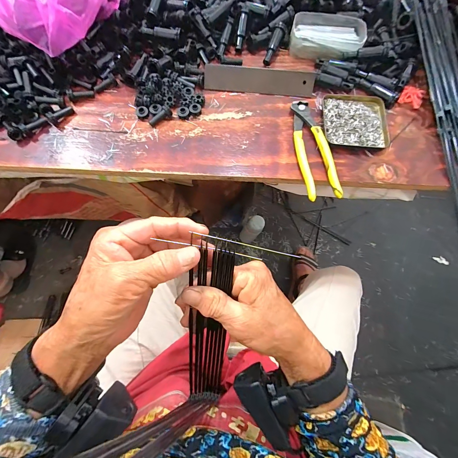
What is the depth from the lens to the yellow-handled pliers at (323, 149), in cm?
37.9
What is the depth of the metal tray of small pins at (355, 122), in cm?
40.0
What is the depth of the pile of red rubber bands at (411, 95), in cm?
42.0
